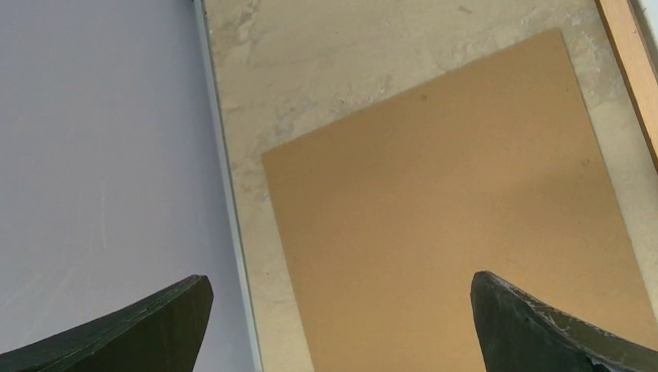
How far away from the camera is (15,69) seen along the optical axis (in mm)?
380

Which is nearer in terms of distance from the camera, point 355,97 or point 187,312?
point 187,312

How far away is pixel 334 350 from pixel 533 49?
0.33 metres

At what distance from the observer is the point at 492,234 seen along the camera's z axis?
0.35 m

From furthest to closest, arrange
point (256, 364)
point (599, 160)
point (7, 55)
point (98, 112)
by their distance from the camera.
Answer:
1. point (256, 364)
2. point (98, 112)
3. point (7, 55)
4. point (599, 160)

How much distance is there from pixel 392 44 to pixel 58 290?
0.35 m

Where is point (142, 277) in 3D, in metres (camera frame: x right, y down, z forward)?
(-0.181, 0.090, 0.432)

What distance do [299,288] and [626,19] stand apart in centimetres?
36.2

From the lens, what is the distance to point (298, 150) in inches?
17.66

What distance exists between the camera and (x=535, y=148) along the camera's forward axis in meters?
0.33

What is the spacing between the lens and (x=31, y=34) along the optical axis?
0.40 metres

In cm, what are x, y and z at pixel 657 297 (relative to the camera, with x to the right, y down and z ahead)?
(23.8, 8.0, 28.9)

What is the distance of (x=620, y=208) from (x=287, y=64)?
1.093 feet

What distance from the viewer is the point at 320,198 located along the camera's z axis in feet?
1.43

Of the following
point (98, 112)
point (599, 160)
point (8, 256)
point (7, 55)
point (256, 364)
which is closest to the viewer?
point (599, 160)

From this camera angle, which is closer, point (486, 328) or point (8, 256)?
point (486, 328)

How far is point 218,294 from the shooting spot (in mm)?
504

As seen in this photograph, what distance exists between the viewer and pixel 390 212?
1.301 feet

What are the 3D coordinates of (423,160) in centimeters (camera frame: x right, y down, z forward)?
(8.4, -2.3, 38.1)

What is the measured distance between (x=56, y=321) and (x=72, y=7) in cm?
28.9

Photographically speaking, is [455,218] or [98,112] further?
[98,112]

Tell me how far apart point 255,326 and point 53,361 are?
42.5 centimetres

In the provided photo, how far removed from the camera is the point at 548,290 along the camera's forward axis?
1.070 ft
